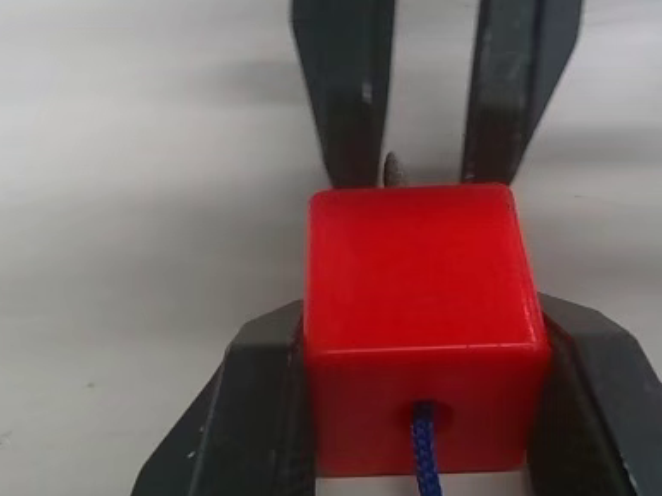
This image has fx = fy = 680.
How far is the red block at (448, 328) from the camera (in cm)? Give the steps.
True size ≈ 2.8 cm
Edge pixels: (305, 335), (543, 324)
Size in pixels = √((543 - 305)² + (335 - 324)²) = 238 px
Distance = focal length × true size / size in pixels = 680 × 2.8 / 238 = 8.0 cm
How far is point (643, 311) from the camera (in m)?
0.112
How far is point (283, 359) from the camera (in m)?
0.076
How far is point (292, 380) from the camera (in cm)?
7.4
